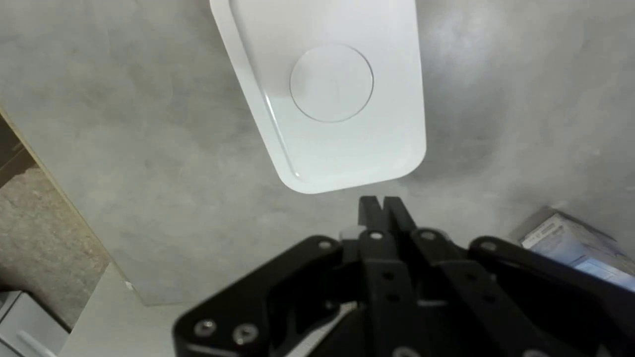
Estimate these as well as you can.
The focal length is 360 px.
What is the distance between the camera and the spot at pixel [506, 16] (millimeters)?
Answer:
343
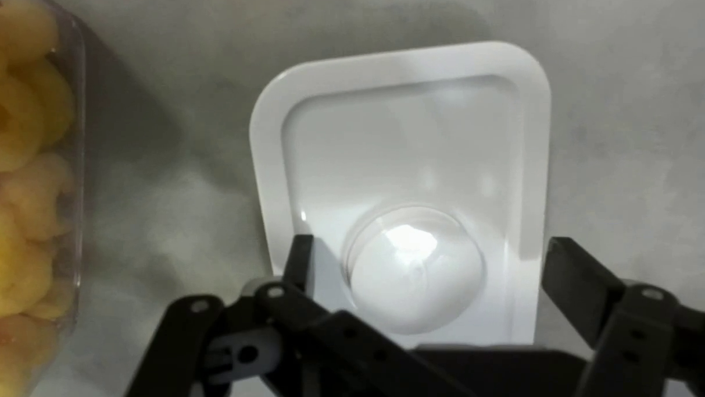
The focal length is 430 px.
What is the distance between the camera and the spot at pixel [116, 95] (millimeters)?
Answer:
162
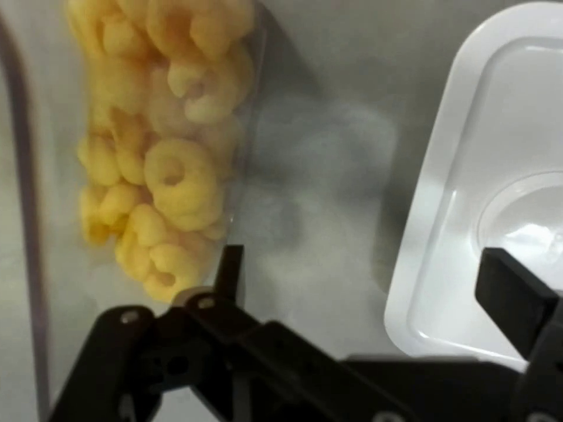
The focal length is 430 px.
What is the distance between the camera and the spot at pixel [474, 327] (millimeters)?
Answer:
195
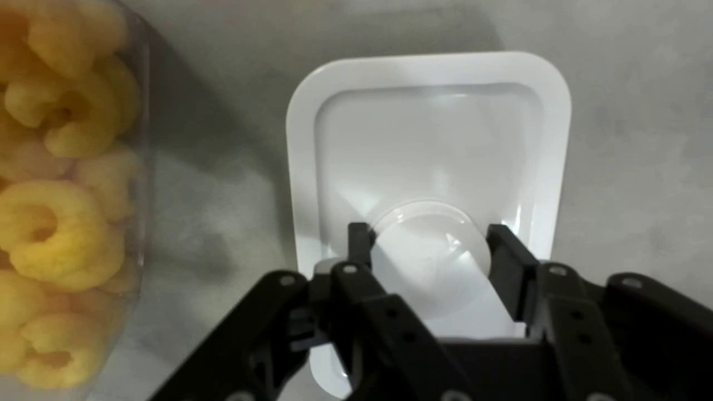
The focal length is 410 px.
What is the distance between the camera and the spot at pixel [175, 187] (millimeters)?
Answer:
185
